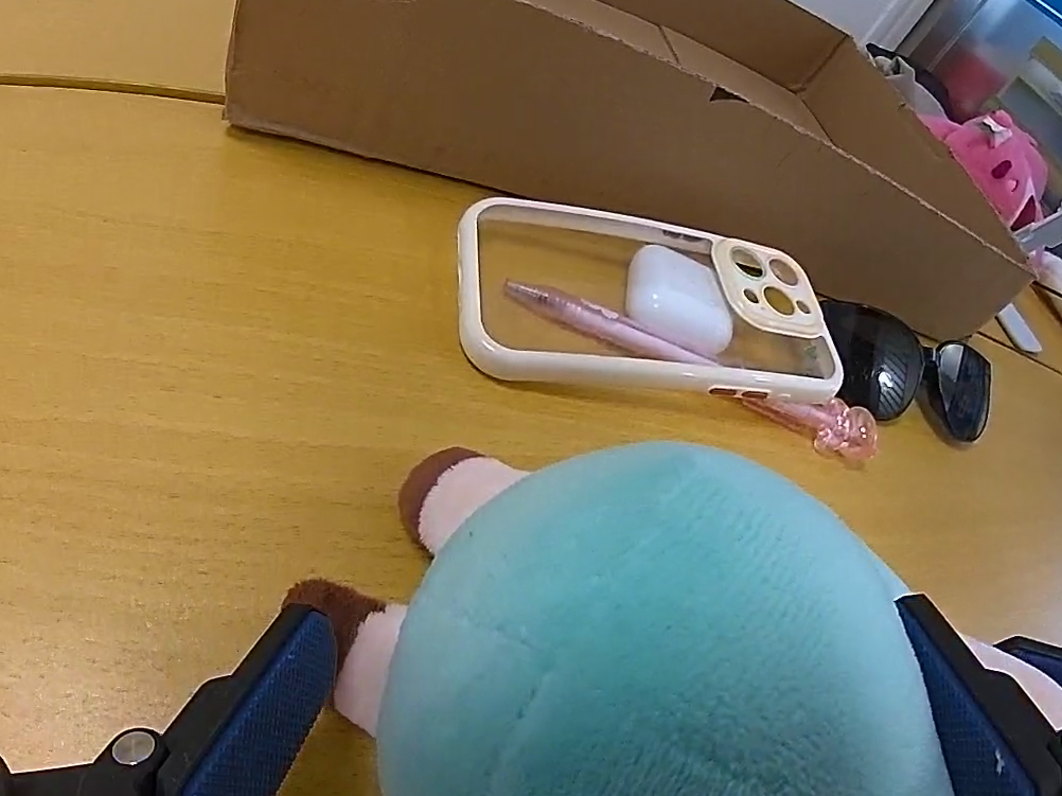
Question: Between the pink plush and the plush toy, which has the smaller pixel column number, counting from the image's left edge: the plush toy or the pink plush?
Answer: the plush toy

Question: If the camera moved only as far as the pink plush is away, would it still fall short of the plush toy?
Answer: no

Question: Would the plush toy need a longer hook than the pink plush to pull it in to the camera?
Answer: no

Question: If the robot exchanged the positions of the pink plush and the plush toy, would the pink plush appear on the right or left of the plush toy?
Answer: left

